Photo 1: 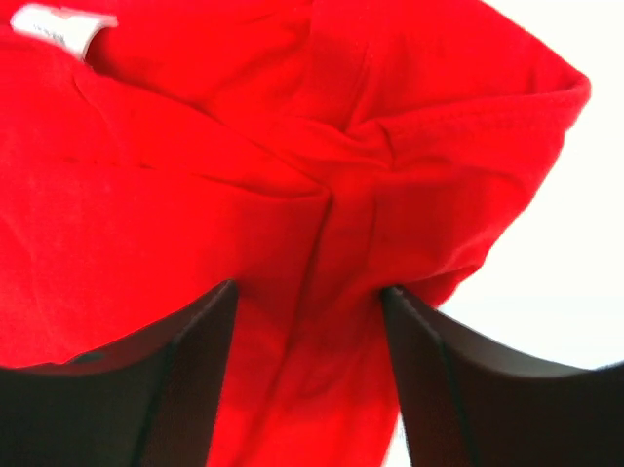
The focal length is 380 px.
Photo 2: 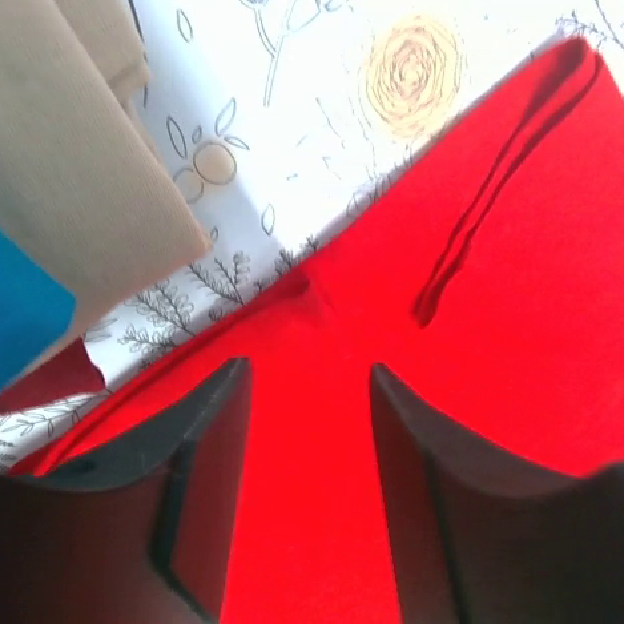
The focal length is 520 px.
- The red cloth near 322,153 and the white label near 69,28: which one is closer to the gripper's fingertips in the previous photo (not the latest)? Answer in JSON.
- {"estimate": "red cloth"}
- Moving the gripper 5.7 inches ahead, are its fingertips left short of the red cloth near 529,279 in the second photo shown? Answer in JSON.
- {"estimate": false}
